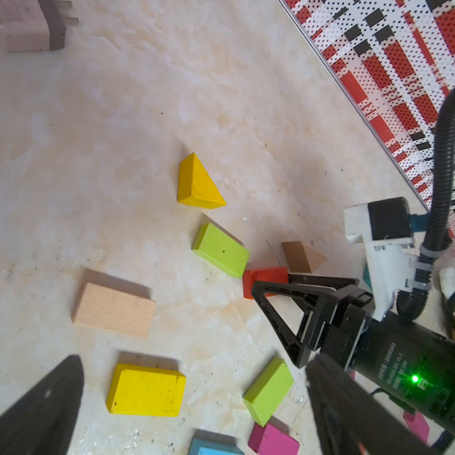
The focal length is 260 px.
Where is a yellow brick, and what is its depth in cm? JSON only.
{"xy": [146, 391], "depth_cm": 20.7}
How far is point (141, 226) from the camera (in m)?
0.23
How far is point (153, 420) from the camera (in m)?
0.22
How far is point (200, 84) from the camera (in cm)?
28.9
